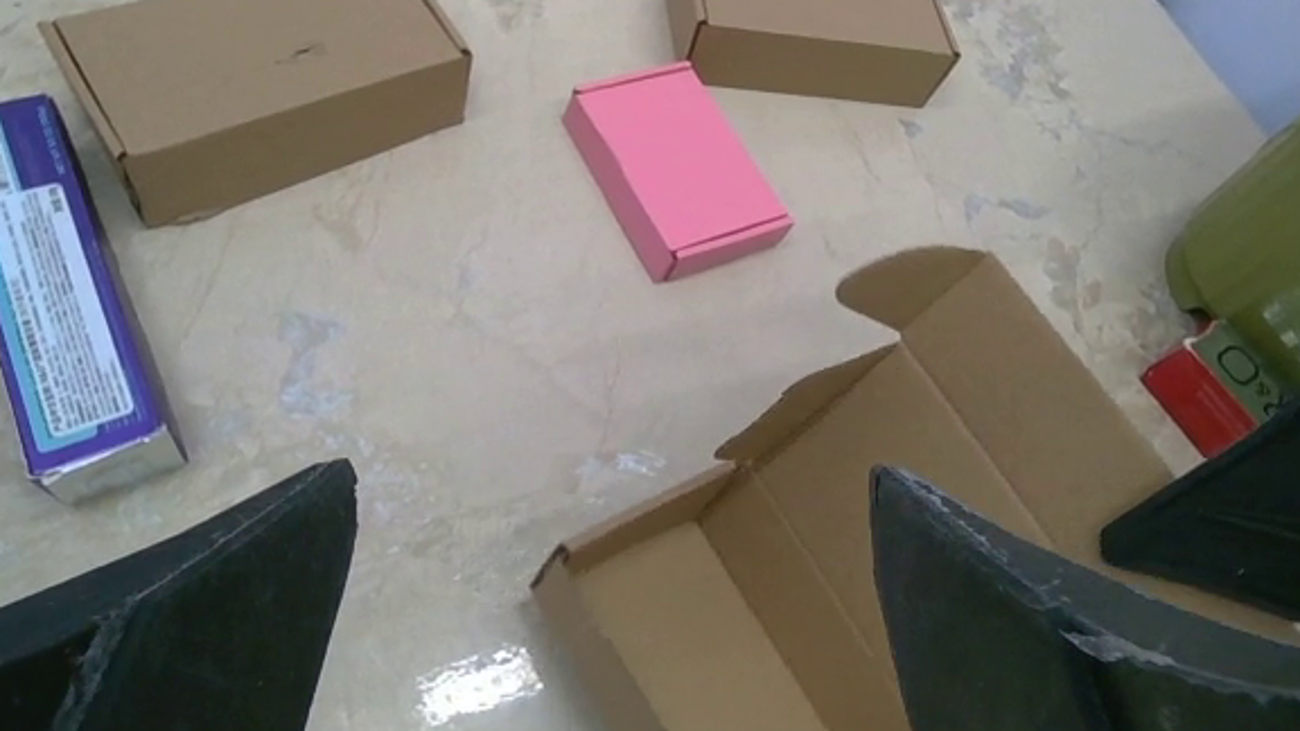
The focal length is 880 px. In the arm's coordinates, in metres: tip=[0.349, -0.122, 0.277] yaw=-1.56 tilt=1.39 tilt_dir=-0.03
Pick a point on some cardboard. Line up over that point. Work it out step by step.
Cardboard: pixel (716, 614)
Spot straight below the gripper: (492, 714)
Offset right in the picture ≈ 0.099 m
Offset up in the picture ≈ 0.047 m
Picture right, in the arm's axes = (cos(yaw), sin(yaw)) = (cos(-1.56), sin(-1.56)) = (0.011, -1.000)
Picture up, in the arm's axes = (-sin(yaw), cos(yaw)) = (1.000, 0.011)
Move = offset right × picture right + offset up × picture up = 0.099 × (0.011, -1.000) + 0.047 × (1.000, 0.011) = (0.048, -0.098) m
Goal = tip + move = (0.349, -0.122) + (0.048, -0.098) = (0.397, -0.220) m
Length of the move = √(0.048² + (-0.098)²) = 0.109 m
Lined up before moving (within 0.02 m)? 0.109 ≥ 0.02, so no
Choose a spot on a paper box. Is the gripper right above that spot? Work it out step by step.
Paper box: pixel (684, 190)
Spot straight below the gripper: (492, 714)
Offset right in the picture ≈ 0.079 m
Offset up in the picture ≈ 0.273 m
Picture right, in the arm's axes = (cos(yaw), sin(yaw)) = (cos(-1.56), sin(-1.56)) = (0.011, -1.000)
Picture up, in the arm's axes = (-sin(yaw), cos(yaw)) = (1.000, 0.011)
Move = offset right × picture right + offset up × picture up = 0.079 × (0.011, -1.000) + 0.273 × (1.000, 0.011) = (0.274, -0.076) m
Goal = tip + move = (0.349, -0.122) + (0.274, -0.076) = (0.623, -0.198) m
Length of the move = √(0.274² + (-0.076)²) = 0.284 m
Lined up (within 0.02 m)? 0.284 ≥ 0.02, so no
